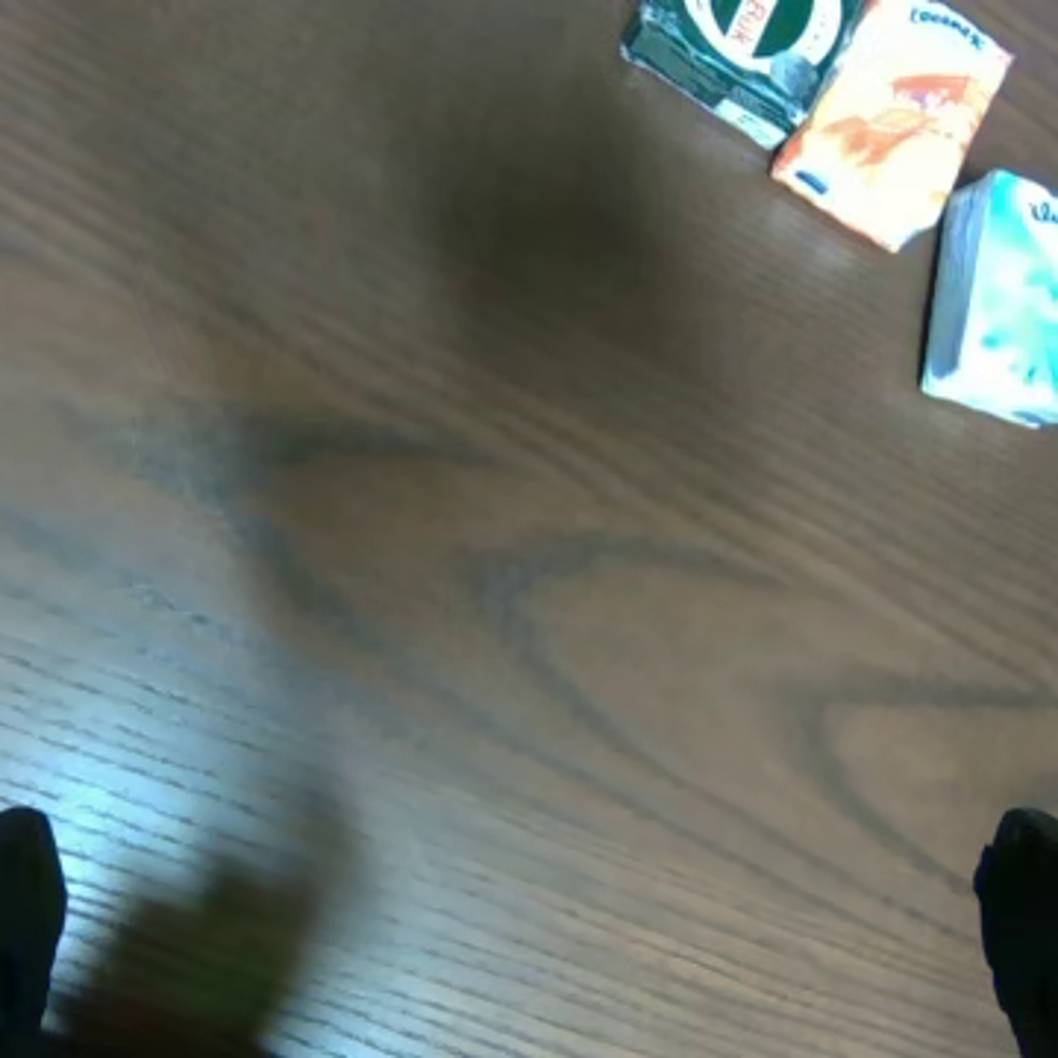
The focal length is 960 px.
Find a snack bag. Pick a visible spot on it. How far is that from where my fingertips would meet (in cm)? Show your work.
Where the fingertips would meet: pixel (501, 869), depth ≈ 9.5 cm
Snack bag: pixel (868, 163), depth ≈ 30.1 cm
Forward = object depth - fingertip depth = 30.1 - 9.5 = 20.6 cm
Right of the fingertips ≈ 11.4 cm
Down from the fingertips ≈ -15.1 cm
Total distance = √(forward² + right² + down²) = √(20.6² + 11.4² + (-15.1)²) = 28.0 cm
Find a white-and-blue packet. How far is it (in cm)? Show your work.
Pixel: (1012, 351)
Edge pixels: (1003, 415), (1036, 183)
Apparent size = √((1036 - 1003)² + (415 - 183)²) = 234 px
Real size ≈ 7.7 cm
Depth = focal length · real size / apparent size = 960 · 7.7 / 234 = 31.6 cm
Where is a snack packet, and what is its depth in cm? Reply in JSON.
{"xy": [736, 48], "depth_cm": 29.0}
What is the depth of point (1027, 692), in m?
0.332
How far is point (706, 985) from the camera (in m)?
0.295
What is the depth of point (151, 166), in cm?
26.8
